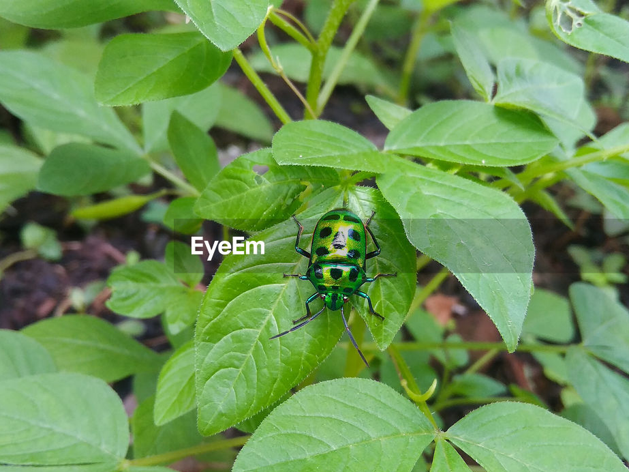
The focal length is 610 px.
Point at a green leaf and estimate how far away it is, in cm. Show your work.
Pixel: (274, 310)
Edge pixels: (197, 393), (396, 217)
Apparent span = sqrt((396 - 197)^2 + (393 - 217)^2) = 266 px
Real span ≈ 3.4 cm
Distance = focal length * real span / apparent span = 610 * 3.4 / 266 = 7.8 cm
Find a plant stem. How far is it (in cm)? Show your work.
Pixel: (189, 451)
Edge pixels: (129, 465), (249, 438)
Apparent span = sqrt((249 - 129)^2 + (465 - 438)^2) = 123 px
Real span ≈ 2.0 cm
Distance = focal length * real span / apparent span = 610 * 2.0 / 123 = 9.9 cm
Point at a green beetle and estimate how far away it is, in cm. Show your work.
Pixel: (337, 264)
Edge pixels: (344, 208), (364, 363)
Apparent span = sqrt((364 - 344)^2 + (363 - 208)^2) = 156 px
Real span ≈ 2.1 cm
Distance = focal length * real span / apparent span = 610 * 2.1 / 156 = 8.2 cm
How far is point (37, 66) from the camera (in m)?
0.125
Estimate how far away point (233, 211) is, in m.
0.080
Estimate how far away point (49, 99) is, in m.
0.125
